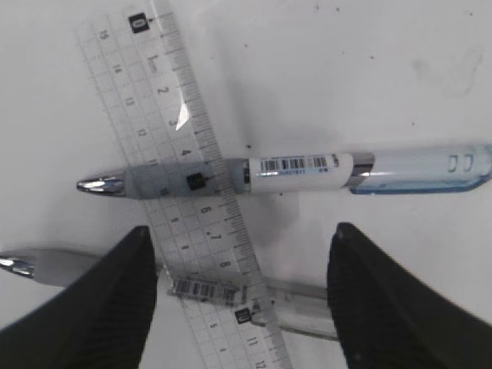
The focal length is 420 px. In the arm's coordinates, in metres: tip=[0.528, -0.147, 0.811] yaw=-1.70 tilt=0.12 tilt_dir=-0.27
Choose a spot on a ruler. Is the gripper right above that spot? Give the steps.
Ruler: at (176, 157)
Where the gripper would land: (238, 211)
Offset right in the image: about -0.020 m
Offset up in the image: about 0.019 m
Image right, in the arm's axes = (cos(yaw), sin(yaw)) = (cos(-1.70), sin(-1.70)) = (-0.129, -0.992)
Image up, in the arm's axes = (-sin(yaw), cos(yaw)) = (0.992, -0.129)
Move = offset right * image right + offset up * image up = -0.020 * (-0.129, -0.992) + 0.019 * (0.992, -0.129) = (0.021, 0.017) m
New position = tip + move = (0.528, -0.147) + (0.021, 0.017) = (0.549, -0.130) m
Distance to move = sqrt(0.021^2 + 0.017^2) = 0.027 m
Lined up (within 0.02 m)? 0.027 >= 0.02, so no
